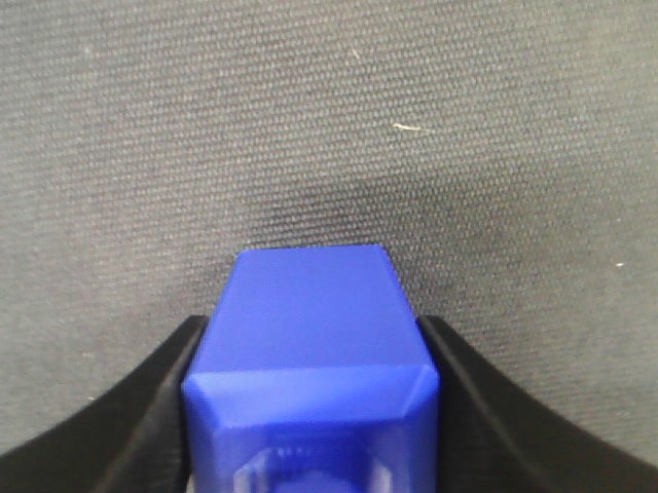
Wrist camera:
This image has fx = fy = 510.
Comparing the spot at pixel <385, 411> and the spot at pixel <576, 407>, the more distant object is the spot at pixel <576, 407>.
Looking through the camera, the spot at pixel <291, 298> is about 11cm away.
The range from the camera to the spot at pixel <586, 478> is 6cm.
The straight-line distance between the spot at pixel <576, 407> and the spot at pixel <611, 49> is 12cm.
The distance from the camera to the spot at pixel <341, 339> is 9cm.
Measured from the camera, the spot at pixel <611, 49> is 15cm away.
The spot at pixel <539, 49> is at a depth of 15cm.
